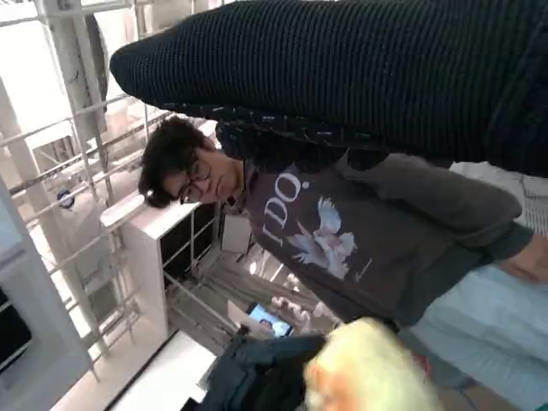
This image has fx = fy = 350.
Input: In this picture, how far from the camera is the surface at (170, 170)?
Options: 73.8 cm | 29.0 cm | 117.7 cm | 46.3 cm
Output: 73.8 cm
